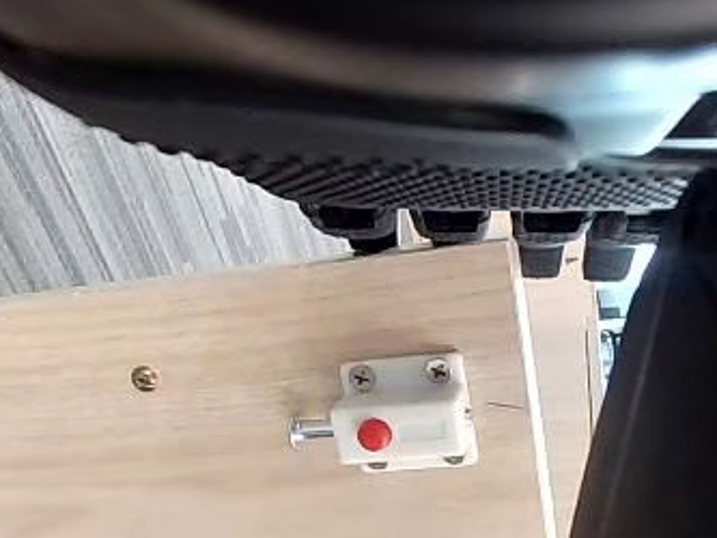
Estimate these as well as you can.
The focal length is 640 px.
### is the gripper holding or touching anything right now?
it doesn't seem to be holding anything, though its black ridged part is close to the edge of a wooden board.

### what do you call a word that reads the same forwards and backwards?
it's called a palindrome, like "level".

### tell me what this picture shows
a close view past black gripper parts of a light wooden board with a white latch-like device with a red button screwed onto it, a brass-coloured screw to its left, and a grey striped surface behind.

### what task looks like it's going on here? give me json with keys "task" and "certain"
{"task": "possibly reaching toward a small latch to press or operate it", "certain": false}

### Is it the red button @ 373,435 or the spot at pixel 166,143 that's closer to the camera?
The spot at pixel 166,143

